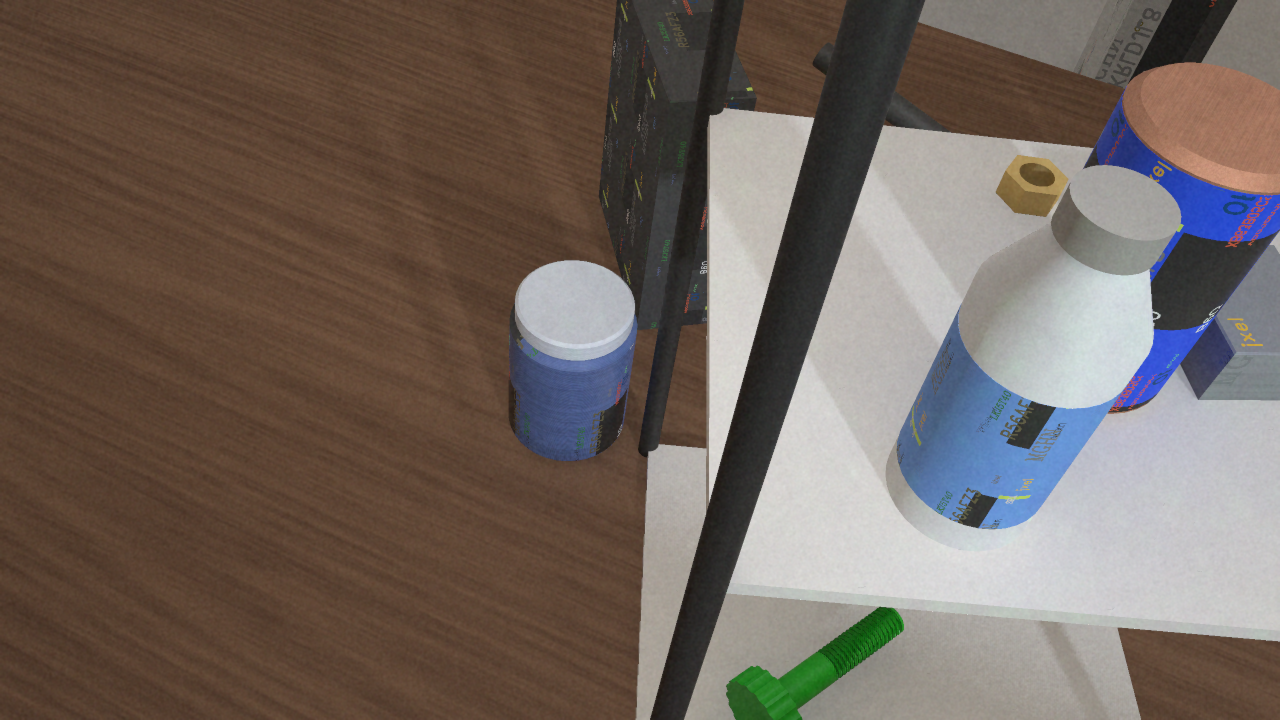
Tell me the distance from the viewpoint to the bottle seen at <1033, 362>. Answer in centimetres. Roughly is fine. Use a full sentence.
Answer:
The distance between the lens and the bottle seen at <1033, 362> is 31 centimeters.
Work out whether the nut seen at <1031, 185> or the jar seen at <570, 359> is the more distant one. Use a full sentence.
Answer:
From the camera's viewpoint, the farther of the nut seen at <1031, 185> and the jar seen at <570, 359> is the jar.
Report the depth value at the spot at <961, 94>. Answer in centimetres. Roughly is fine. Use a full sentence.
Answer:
The spot at <961, 94> lies at roughly 106 centimeters from the camera.
